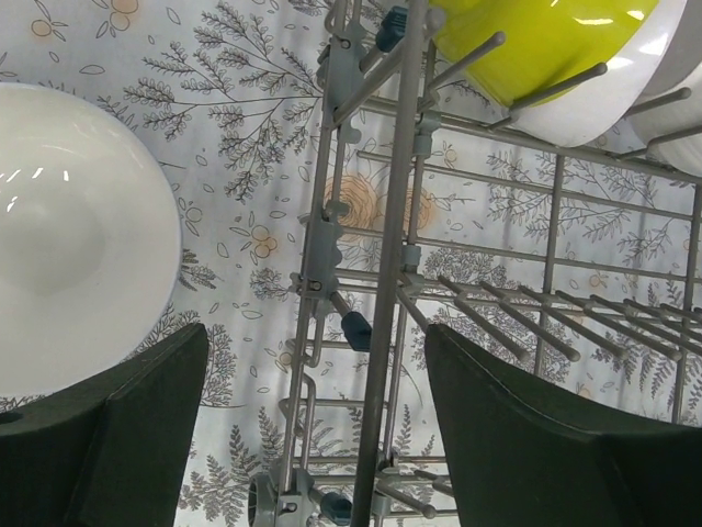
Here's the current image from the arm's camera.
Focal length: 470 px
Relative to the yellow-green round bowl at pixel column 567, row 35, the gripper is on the left.
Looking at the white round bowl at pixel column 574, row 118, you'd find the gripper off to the left in this shot.
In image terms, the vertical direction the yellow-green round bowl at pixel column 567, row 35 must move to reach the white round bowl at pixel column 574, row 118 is down.
